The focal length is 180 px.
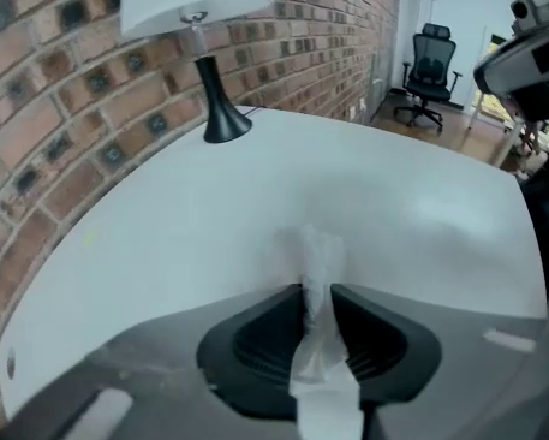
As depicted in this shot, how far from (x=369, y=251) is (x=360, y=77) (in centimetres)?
140.8

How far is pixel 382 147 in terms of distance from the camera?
21.9 centimetres

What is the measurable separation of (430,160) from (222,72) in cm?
45.7

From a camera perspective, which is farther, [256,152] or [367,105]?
[367,105]

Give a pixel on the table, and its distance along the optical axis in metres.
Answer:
(220, 216), 0.197 metres

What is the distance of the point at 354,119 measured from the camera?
114.8cm

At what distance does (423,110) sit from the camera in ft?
4.621

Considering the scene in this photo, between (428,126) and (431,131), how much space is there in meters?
0.115

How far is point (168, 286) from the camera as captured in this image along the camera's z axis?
16.0cm

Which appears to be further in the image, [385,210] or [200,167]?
[200,167]

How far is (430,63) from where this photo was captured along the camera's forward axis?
107.9 centimetres

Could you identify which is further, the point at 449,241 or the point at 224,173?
the point at 224,173

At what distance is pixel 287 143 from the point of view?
26.0cm

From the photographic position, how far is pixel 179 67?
27.1 centimetres

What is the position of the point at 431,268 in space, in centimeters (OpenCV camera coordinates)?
(12.9, 4.6, 11.8)

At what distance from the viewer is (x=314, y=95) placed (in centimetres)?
64.4

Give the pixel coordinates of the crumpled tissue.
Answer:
[312, 262]

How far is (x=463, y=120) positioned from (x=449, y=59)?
3.291ft

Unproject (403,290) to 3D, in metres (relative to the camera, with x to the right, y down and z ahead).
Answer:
(0.097, 0.058, 0.117)
